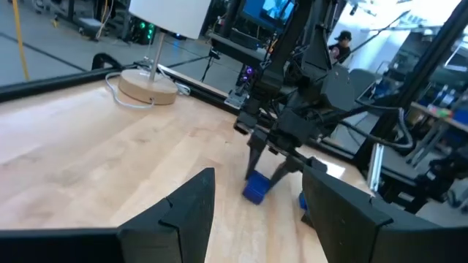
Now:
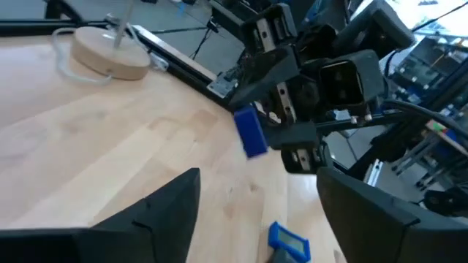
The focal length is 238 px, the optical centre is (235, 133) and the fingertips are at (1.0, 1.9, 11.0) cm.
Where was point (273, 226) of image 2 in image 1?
[301, 195]
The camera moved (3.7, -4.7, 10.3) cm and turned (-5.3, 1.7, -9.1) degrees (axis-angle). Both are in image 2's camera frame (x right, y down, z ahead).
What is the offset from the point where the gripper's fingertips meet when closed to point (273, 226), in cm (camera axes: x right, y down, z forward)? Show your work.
In image 1: (301, 195)
Lens distortion: small
With the camera's turn undone = (301, 195) rotated by (5.3, -1.7, 9.1) degrees = (284, 180)
Parallax in y = 180 − 226 = -46 px
Pixels from centre = 180 − 133 = 47 px
Depth = (focal length × move down − pixels from centre × move ahead) ÷ parallax = (238 × (-4.7) − 47 × 10.3) ÷ (-46) = (-1118.6 − 484.1) ÷ (-46) = -1602.7 ÷ (-46) = 34.8 cm
Right of the camera = (x − centre x) × depth ÷ focal length = (273 − 235) × 34.8 ÷ 238 = 5.6 cm
Down from the camera = (y − centre y) × depth ÷ focal length = (226 − 133) × 34.8 ÷ 238 = 13.6 cm
Offset = (right, down, depth) − fingertips = (5.6, 13.6, 34.8) − (1.0, 1.9, 11.0) = (4.6, 11.7, 23.8) cm
Would the fingertips close on that exact spot? no
